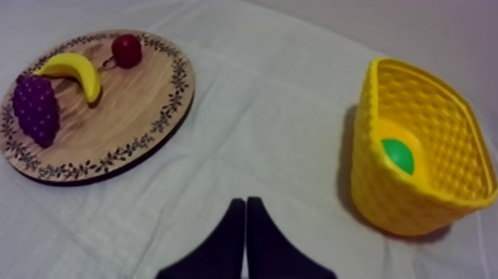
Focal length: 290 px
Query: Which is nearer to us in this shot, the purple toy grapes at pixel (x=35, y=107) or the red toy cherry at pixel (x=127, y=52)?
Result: Of the purple toy grapes at pixel (x=35, y=107) and the red toy cherry at pixel (x=127, y=52), nearest the camera position is the purple toy grapes.
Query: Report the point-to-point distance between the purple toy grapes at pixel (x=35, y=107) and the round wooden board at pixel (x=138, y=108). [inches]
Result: The segment joining the purple toy grapes at pixel (x=35, y=107) and the round wooden board at pixel (x=138, y=108) has a length of 5.4 in.
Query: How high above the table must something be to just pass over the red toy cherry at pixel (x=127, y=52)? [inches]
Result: Measured up from the table, the highest point of the red toy cherry at pixel (x=127, y=52) is at 1.6 in.
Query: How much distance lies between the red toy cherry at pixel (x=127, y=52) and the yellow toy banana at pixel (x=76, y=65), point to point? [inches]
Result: distance from the red toy cherry at pixel (x=127, y=52) to the yellow toy banana at pixel (x=76, y=65) is roughly 3.0 in
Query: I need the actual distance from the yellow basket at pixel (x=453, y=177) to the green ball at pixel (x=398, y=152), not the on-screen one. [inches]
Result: The green ball at pixel (x=398, y=152) lies at a distance from the yellow basket at pixel (x=453, y=177) of about 3.6 in.
